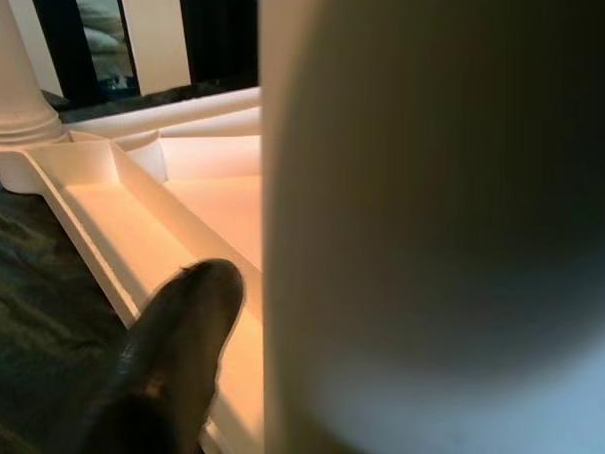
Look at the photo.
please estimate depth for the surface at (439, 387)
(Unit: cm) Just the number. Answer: 6.9
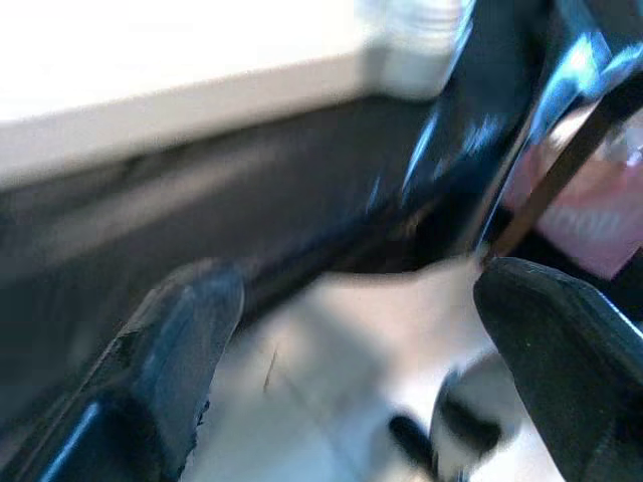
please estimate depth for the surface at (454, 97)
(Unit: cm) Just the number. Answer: 27.2
